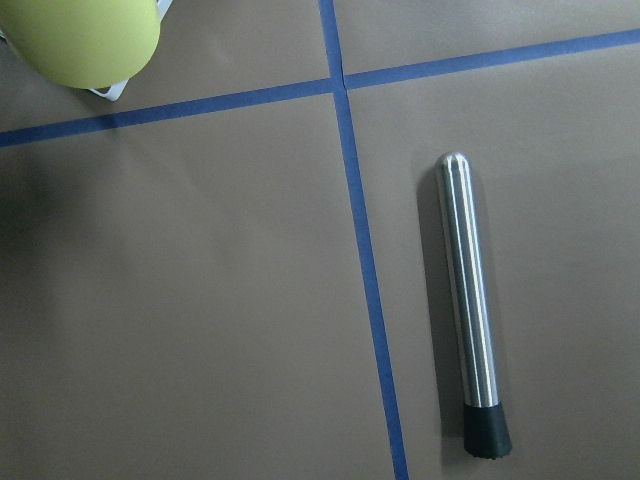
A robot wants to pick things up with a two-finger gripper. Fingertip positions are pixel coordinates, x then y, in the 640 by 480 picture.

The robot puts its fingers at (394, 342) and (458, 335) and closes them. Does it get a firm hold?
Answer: No

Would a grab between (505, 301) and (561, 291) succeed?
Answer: No

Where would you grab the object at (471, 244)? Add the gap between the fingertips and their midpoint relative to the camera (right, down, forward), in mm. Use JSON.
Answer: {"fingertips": [[435, 308], [499, 300]], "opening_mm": 45, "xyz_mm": [103, 44, 327]}

